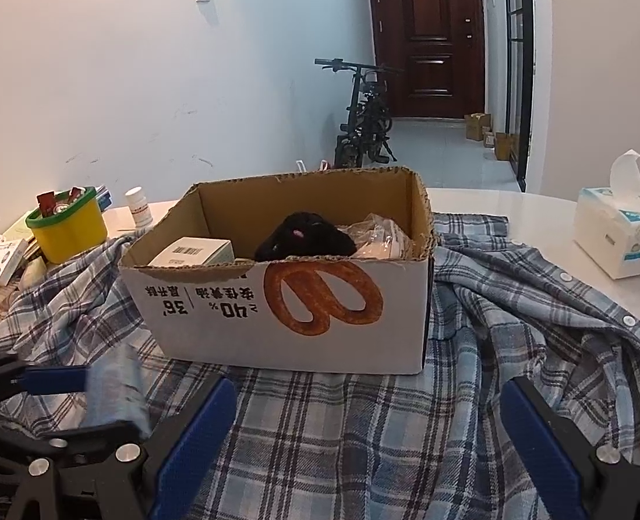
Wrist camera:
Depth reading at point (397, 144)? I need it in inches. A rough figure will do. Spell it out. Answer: one hundred twenty-one inches
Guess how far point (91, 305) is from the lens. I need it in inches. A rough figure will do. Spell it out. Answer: thirteen inches
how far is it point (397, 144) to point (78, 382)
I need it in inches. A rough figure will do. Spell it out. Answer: one hundred twenty-six inches
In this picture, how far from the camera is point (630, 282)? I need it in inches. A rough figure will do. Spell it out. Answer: ten inches
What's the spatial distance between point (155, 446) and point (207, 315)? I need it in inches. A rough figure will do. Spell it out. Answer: six inches
